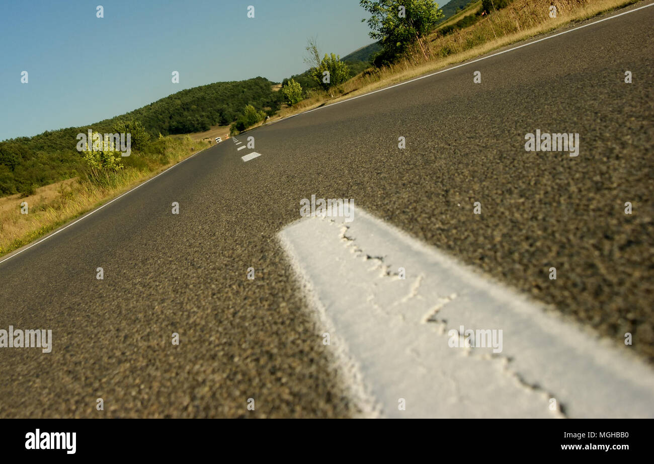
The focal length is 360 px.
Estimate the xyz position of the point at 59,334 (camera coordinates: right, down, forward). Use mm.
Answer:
(-1805, 691, 2441)

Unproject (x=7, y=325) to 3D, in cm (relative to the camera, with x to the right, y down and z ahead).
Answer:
(-264, 78, 299)

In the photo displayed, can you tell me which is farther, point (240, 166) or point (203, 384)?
point (240, 166)

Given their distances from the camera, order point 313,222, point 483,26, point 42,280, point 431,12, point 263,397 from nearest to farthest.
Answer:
point 263,397, point 313,222, point 42,280, point 483,26, point 431,12

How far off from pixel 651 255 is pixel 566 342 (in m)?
0.51

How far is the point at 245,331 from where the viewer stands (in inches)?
65.4

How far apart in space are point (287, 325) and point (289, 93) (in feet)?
164

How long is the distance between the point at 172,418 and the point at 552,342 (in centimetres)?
130

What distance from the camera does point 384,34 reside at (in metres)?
21.4

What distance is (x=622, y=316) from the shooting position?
102 centimetres

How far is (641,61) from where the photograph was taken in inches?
139

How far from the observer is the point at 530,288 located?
1252 millimetres

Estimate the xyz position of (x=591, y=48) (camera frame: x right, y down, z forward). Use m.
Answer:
(3.63, -2.52, 4.95)

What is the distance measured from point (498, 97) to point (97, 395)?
15.0ft

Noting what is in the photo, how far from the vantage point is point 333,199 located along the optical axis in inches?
118

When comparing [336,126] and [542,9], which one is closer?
[336,126]

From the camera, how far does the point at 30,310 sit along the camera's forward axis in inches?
125

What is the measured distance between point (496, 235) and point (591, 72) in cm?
338

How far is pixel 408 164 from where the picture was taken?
10.1ft

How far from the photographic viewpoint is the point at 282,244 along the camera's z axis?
2480 millimetres

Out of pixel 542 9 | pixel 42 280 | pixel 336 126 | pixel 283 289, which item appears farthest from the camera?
pixel 542 9

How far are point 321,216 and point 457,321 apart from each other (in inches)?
64.4

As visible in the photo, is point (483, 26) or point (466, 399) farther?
point (483, 26)
